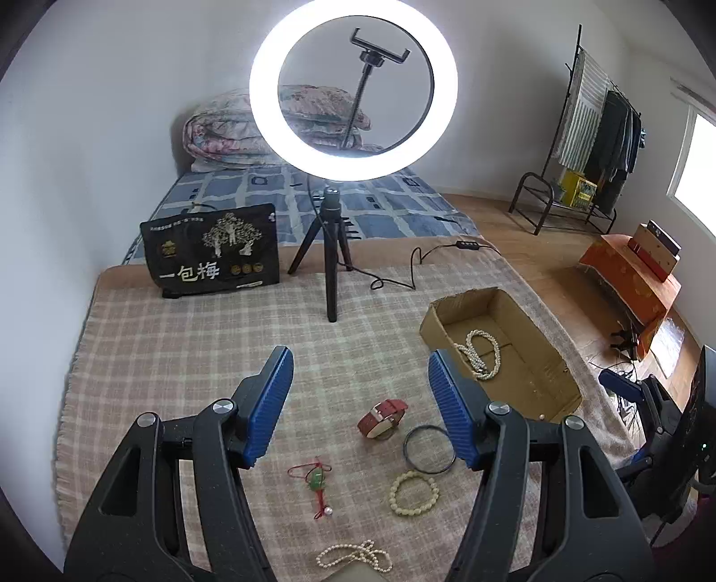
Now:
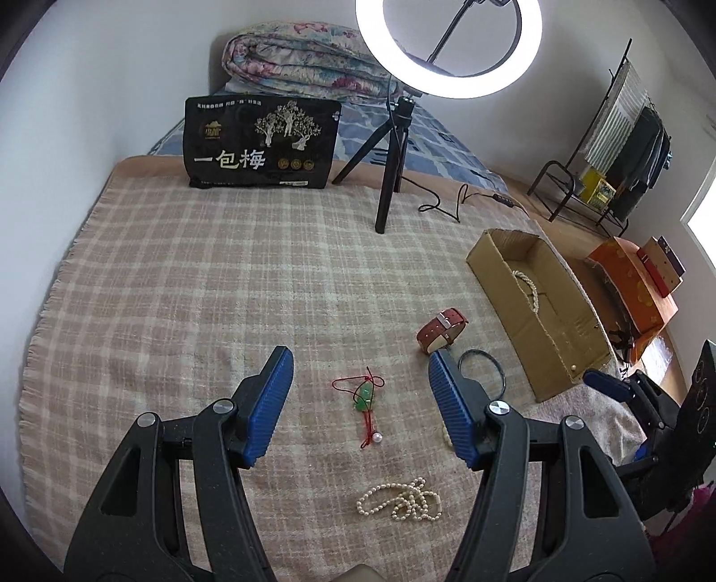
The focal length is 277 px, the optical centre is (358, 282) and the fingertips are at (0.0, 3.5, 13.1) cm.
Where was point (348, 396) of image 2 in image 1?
[302, 480]
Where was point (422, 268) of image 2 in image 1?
[371, 353]
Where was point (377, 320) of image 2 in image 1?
[326, 413]
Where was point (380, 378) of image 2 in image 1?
[327, 465]
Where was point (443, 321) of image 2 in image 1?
[376, 415]
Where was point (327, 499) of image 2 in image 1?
[293, 556]
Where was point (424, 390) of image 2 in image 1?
[370, 469]
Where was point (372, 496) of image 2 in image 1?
[329, 554]
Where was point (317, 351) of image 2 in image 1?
[276, 445]
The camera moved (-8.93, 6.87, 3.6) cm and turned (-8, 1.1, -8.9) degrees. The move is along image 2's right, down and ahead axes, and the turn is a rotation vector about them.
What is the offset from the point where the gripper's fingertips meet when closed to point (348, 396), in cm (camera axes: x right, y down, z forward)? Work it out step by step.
In image 1: (302, 480)
Lens distortion: too large to triangulate
Estimated depth ≈ 24.0 cm
Right of the camera ≈ -0.9 cm
Down from the camera ≈ 10.5 cm
Offset = (right, down, depth) - fingertips = (-0.9, 10.5, 24.0) - (0.0, 3.5, 13.1) = (-0.9, 7.0, 10.9) cm
Is that point where the fingertips would close? no
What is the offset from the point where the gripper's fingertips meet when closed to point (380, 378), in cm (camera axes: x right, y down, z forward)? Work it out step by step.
In image 1: (327, 465)
Lens distortion: too large to triangulate
Estimated depth ≈ 25.9 cm
Right of the camera ≈ 2.1 cm
Down from the camera ≈ 9.4 cm
Offset = (right, down, depth) - fingertips = (2.1, 9.4, 25.9) - (0.0, 3.5, 13.1) = (2.1, 5.9, 12.8) cm
Is that point where the fingertips would close? no
